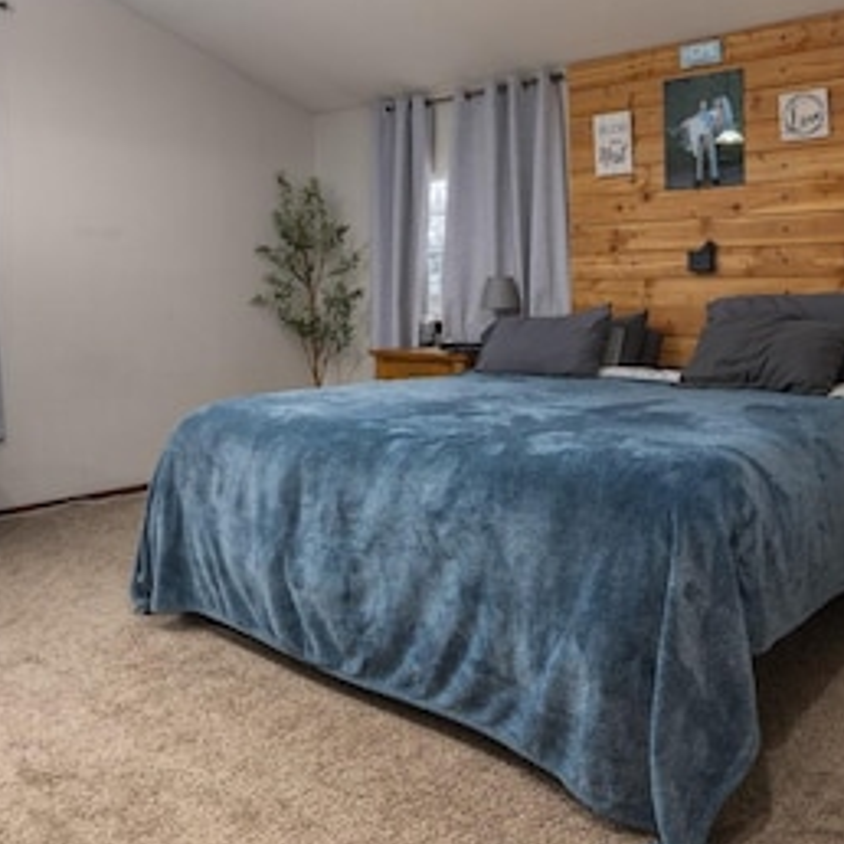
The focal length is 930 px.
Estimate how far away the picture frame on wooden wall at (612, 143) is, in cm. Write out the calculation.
Endpoints: (611, 111), (614, 177)
Actual size: about 31.6 cm
Apparent size = sqrt((614 - 611)^2 + (177 - 111)^2) = 66 px
Depth = focal length * actual size / apparent size = 930 * 31.6 / 66 = 445.3 cm
